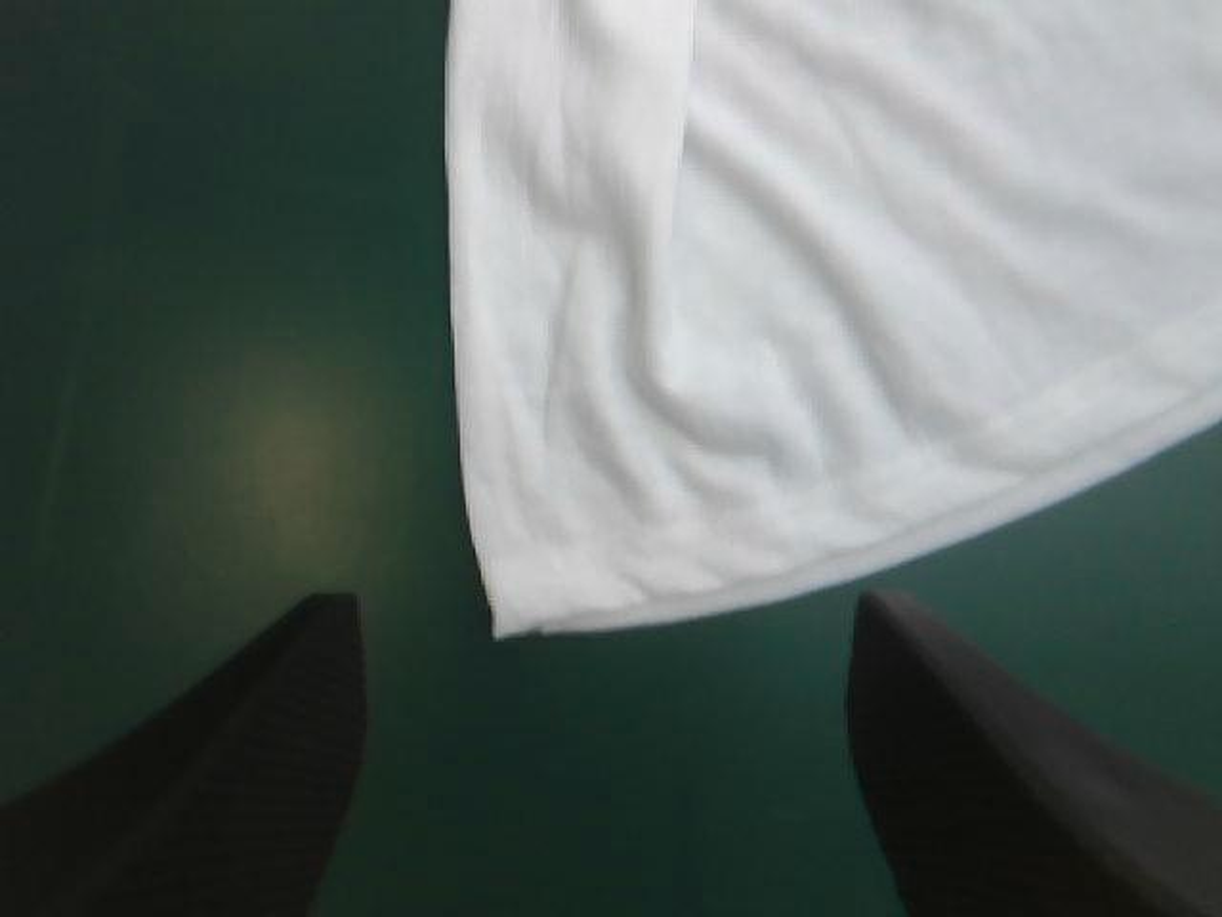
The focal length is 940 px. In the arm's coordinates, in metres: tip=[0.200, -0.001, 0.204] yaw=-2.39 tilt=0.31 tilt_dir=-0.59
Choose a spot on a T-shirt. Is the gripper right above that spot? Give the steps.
T-shirt: pixel (821, 287)
Spot straight below the gripper: (644, 493)
Offset right in the image ≈ 0.049 m
Offset up in the image ≈ 0.055 m
Image right, in the arm's axes = (cos(yaw), sin(yaw)) = (cos(-2.39), sin(-2.39)) = (-0.731, -0.683)
Image up, in the arm's axes = (-sin(yaw), cos(yaw)) = (0.683, -0.731)
Move = offset right * image right + offset up * image up = 0.049 * (-0.731, -0.683) + 0.055 * (0.683, -0.731) = (0.002, -0.074) m
Target = tip + move = (0.200, -0.001) + (0.002, -0.074) = (0.202, -0.075) m
Length of the move = sqrt(0.002^2 + (-0.074)^2) = 0.074 m
Lined up (within 0.02 m)? 0.074 >= 0.02, so no
